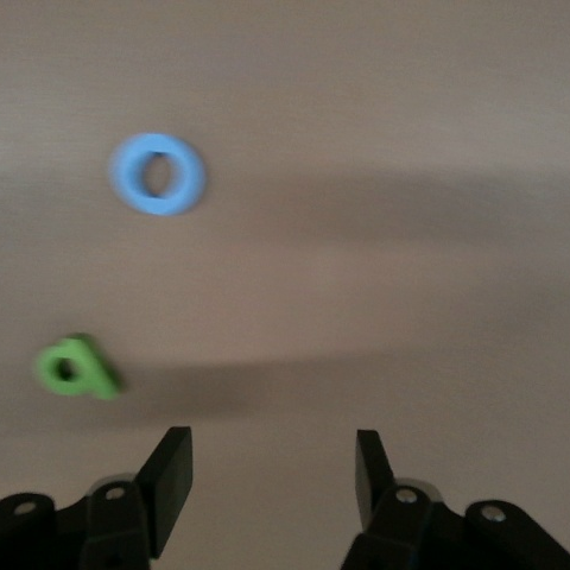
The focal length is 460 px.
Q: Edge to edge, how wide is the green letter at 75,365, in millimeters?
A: Just about 27 mm.
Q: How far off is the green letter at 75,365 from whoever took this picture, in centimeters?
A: It's about 21 cm away.
